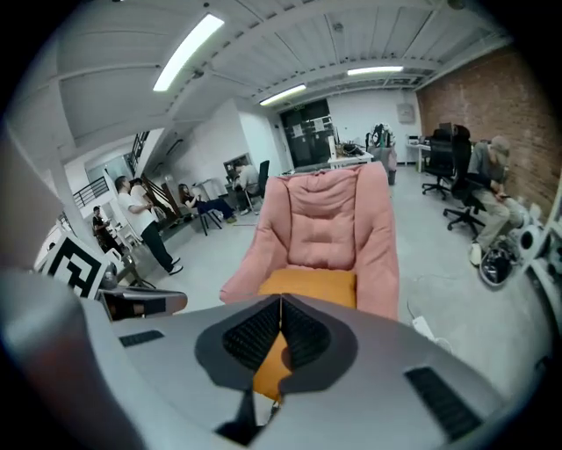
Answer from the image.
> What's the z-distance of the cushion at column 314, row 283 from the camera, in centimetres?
45.8
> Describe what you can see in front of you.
Beyond my gripper is a pink armchair with an orange seat in a large workshop or office space, with several people, black office chairs, desks and a brick wall on the right.
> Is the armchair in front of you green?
No, the armchair is pink.
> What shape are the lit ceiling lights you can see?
They are long, narrow rectangles.
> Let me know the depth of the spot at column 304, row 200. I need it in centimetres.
69.1
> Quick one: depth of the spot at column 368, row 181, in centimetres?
50.8
